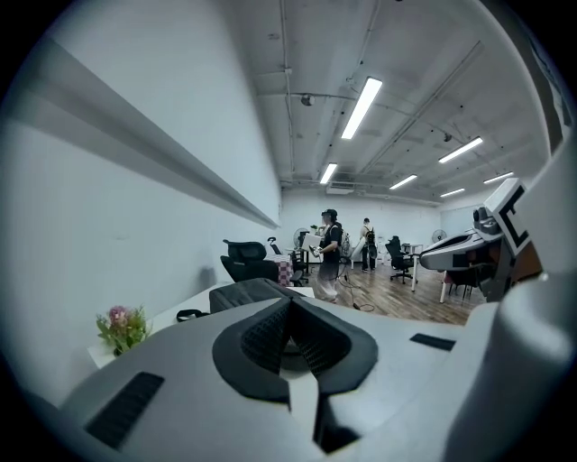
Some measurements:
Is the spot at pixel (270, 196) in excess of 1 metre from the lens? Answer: yes
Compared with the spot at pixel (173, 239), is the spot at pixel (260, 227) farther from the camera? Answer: yes
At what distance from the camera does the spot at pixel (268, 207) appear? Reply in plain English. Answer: The estimated depth of the spot at pixel (268, 207) from the camera is 2.72 metres.
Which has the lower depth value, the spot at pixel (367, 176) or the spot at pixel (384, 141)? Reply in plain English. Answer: Of the two, the spot at pixel (367, 176) and the spot at pixel (384, 141), the one nearest the camera is the spot at pixel (384, 141).
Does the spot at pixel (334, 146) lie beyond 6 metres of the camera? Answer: no
